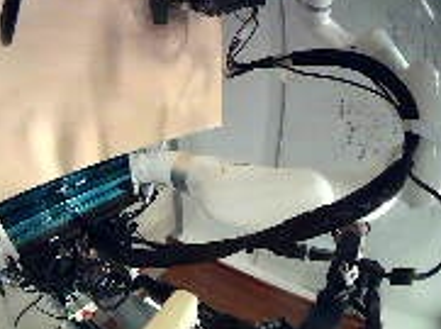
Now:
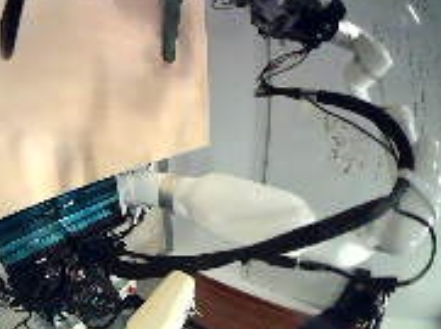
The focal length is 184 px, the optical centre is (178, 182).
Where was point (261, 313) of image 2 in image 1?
[269, 295]
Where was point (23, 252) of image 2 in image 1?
[34, 231]
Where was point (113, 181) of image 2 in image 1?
[125, 159]
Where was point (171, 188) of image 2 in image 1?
[184, 167]
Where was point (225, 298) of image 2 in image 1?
[232, 279]
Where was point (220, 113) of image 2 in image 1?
[233, 93]
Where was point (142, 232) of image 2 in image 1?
[155, 211]
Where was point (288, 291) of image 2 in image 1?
[295, 276]
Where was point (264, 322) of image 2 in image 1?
[270, 306]
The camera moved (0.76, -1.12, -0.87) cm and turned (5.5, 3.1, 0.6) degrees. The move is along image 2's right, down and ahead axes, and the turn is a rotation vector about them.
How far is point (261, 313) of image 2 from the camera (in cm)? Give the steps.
In image 1: (269, 295)
Lens distortion: too large to triangulate
Depth by eye ≈ 111.9 cm
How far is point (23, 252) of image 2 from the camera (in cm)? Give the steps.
In image 1: (34, 231)
Lens distortion: too large to triangulate
Depth by eye ≈ 29.2 cm
